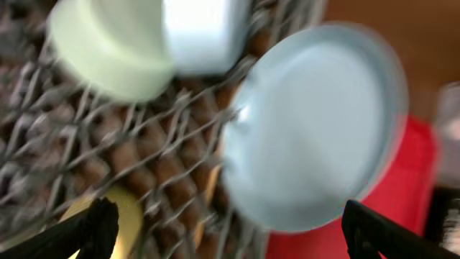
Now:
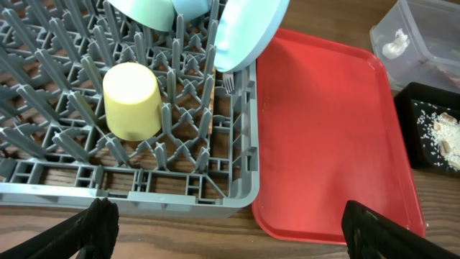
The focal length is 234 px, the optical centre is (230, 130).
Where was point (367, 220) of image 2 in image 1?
on the gripper
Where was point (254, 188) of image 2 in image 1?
out of view
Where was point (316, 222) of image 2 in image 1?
out of view
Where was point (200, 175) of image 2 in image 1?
out of view
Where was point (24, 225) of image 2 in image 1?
out of view
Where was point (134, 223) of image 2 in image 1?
out of view
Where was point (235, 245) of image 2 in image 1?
out of view
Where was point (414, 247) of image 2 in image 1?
on the gripper
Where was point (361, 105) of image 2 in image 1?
[389, 198]
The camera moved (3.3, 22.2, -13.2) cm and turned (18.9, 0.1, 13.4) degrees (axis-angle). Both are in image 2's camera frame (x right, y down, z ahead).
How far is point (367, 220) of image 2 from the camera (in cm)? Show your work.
Match in image 1: it moves with the camera, so can't triangulate
Estimated depth: about 7.8 cm
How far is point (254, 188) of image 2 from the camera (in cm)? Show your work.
Match in image 1: out of view, so can't triangulate
Estimated depth: about 25.9 cm
